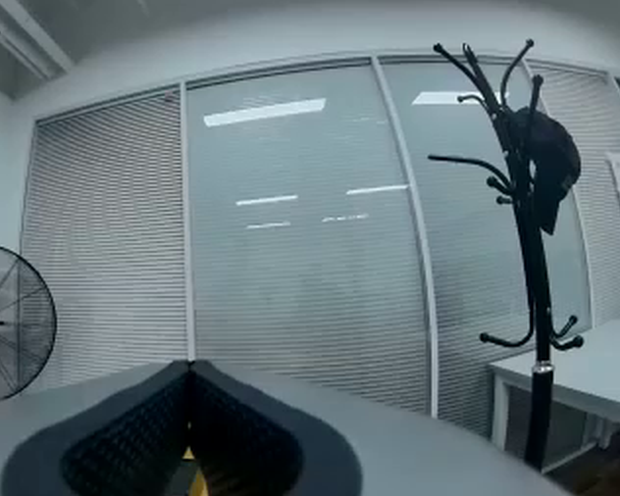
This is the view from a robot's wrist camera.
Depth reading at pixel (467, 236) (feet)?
4.8
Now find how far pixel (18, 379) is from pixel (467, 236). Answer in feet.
7.2
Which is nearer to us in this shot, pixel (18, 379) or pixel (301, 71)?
pixel (18, 379)
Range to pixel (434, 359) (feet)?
4.5
